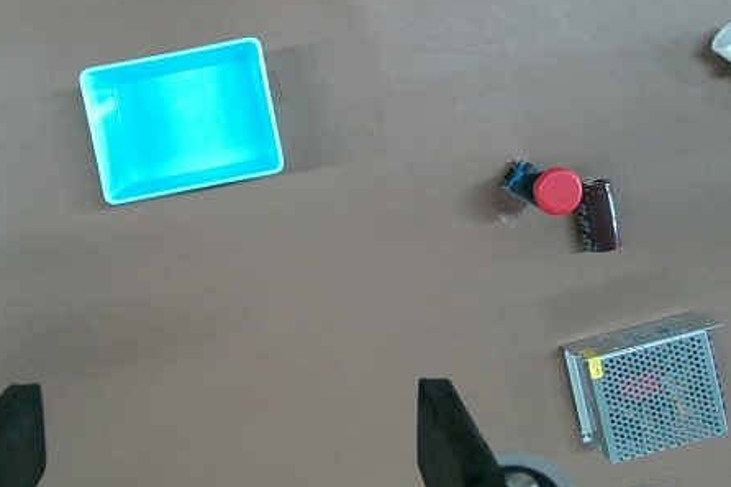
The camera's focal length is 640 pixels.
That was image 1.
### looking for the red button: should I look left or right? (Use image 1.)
right

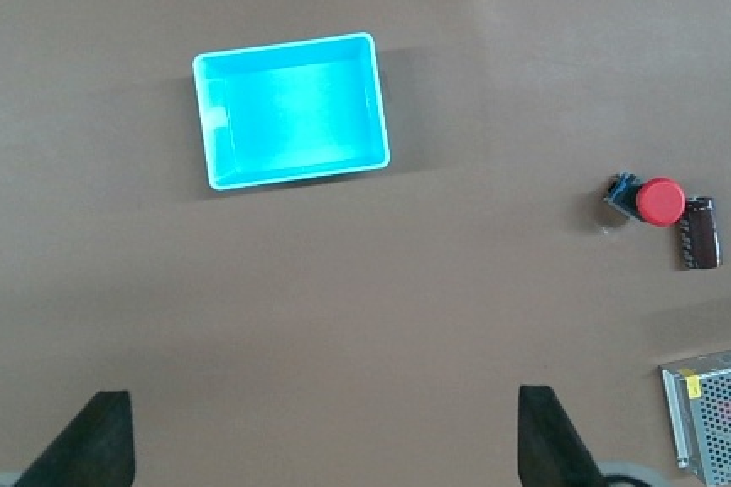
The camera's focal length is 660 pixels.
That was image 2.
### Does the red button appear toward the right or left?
right

